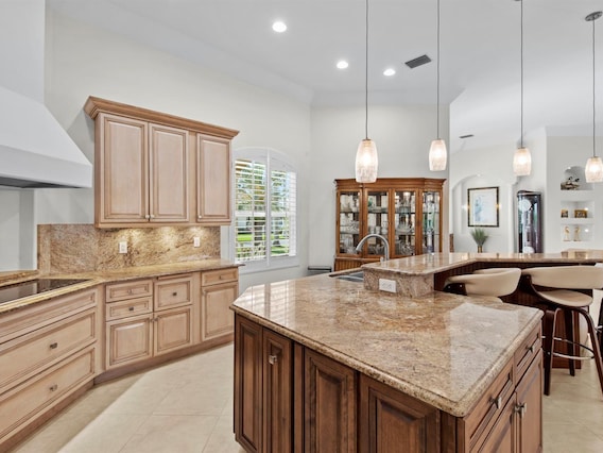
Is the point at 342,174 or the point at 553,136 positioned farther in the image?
the point at 553,136

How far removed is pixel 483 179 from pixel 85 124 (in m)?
9.02

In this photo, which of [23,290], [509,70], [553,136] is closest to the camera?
[23,290]

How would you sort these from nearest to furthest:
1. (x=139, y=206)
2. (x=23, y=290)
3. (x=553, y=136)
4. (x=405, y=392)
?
(x=405, y=392), (x=23, y=290), (x=139, y=206), (x=553, y=136)

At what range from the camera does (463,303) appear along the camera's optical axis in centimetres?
199

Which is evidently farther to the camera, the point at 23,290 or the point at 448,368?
the point at 23,290

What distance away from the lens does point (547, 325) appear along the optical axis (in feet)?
9.76

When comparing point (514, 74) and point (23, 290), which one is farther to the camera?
point (514, 74)

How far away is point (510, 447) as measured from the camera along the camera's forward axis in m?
1.35

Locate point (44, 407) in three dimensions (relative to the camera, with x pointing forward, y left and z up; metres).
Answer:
(2.33, 1.80, -1.26)

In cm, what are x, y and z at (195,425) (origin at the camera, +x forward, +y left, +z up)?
(238, 76, -143)

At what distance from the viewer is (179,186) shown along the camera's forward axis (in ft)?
11.9

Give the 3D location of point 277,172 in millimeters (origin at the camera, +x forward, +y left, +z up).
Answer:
(4888, 352, 793)

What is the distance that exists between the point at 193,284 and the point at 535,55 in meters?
5.02

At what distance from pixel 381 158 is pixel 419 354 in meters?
4.51

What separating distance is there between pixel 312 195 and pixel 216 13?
2.80m

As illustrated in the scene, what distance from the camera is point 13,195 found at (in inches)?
113

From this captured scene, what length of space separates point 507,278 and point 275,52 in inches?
142

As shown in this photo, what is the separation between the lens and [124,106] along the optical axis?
3165 millimetres

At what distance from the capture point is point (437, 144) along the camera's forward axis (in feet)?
10.8

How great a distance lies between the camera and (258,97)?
15.5ft

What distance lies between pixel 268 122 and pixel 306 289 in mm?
3217

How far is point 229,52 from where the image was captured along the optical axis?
13.6 ft
